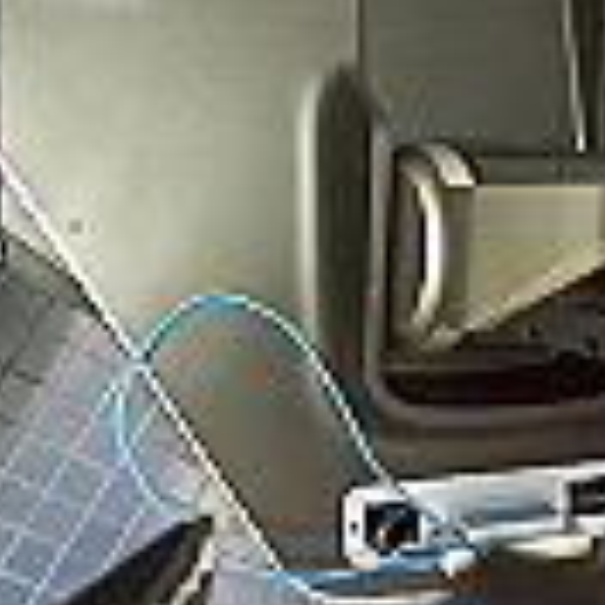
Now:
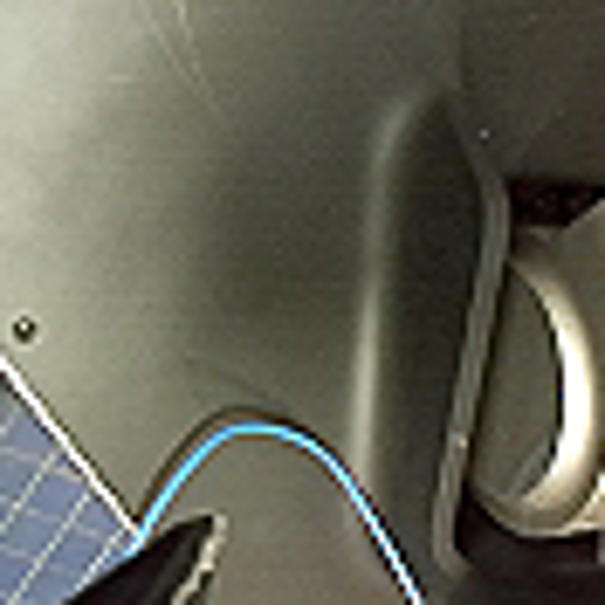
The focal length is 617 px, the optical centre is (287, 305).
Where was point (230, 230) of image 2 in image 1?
[210, 158]
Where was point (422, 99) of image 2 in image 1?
[333, 72]
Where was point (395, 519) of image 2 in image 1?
[339, 370]
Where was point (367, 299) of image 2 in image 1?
[306, 205]
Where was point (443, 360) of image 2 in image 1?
[358, 236]
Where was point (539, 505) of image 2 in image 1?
[424, 315]
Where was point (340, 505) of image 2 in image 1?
[299, 363]
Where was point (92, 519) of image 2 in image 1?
[108, 502]
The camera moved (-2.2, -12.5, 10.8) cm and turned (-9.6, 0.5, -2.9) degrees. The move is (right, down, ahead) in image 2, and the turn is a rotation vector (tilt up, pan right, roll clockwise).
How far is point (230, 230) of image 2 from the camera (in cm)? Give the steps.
Match in image 1: (210, 158)
Lens distortion: small
With the camera's turn undone = (210, 158) rotated by (9.6, -0.5, 2.9) degrees = (211, 39)
Disparity in y = 39 - 230 = -191 px
Pixels from centre = 39 - 305 = -266 px
Depth = (focal length * move down - pixels from centre * move ahead) / disparity = (617 * (-12.5) - (-266) * 10.8) / (-191) = (-7712.5 - (-2872.8)) / (-191) = -4839.7 / (-191) = 25.3 cm
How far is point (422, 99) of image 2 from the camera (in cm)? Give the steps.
Match in image 1: (333, 72)
Lens distortion: small
With the camera's turn undone = (333, 72) rotated by (9.6, -0.5, 2.9) degrees = (347, -52)
Disparity in y = -52 - 99 = -151 px
Pixels from centre = -52 - 305 = -357 px
Depth = (focal length * move down - pixels from centre * move ahead) / disparity = (617 * (-12.5) - (-357) * 10.8) / (-151) = (-7712.5 - (-3855.6)) / (-151) = -3856.9 / (-151) = 25.5 cm
